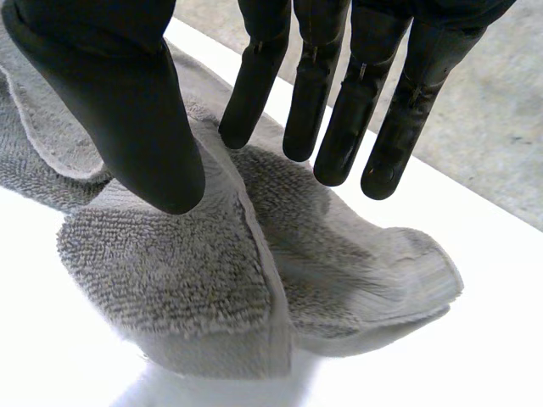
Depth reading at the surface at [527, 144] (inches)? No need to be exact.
That's 21 in.
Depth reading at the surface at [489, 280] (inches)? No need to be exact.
That's 17 in.
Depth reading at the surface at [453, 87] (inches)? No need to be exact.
That's 22 in.
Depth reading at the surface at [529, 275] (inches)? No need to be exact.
That's 19 in.
